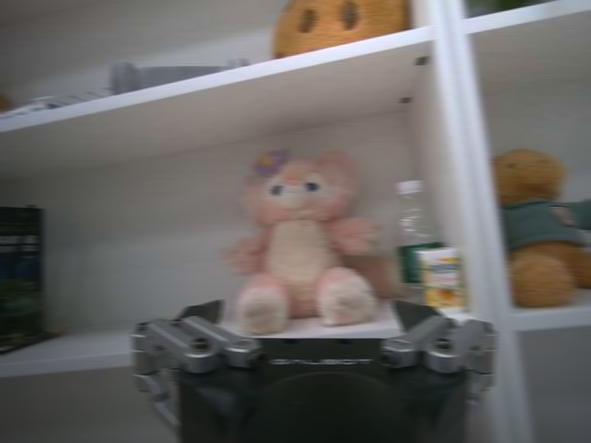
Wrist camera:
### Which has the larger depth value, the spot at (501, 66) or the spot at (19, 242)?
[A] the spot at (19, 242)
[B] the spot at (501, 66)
A

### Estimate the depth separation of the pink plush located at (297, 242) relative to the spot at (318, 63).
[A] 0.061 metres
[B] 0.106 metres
B

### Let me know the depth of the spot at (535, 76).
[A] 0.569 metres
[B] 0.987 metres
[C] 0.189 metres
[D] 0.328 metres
A

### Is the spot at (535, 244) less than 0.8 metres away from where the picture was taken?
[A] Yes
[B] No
A

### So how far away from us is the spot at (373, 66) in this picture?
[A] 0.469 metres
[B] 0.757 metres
A

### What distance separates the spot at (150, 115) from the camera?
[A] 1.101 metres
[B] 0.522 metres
B

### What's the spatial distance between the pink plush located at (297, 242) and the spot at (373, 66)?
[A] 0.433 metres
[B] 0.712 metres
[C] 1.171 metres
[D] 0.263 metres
D

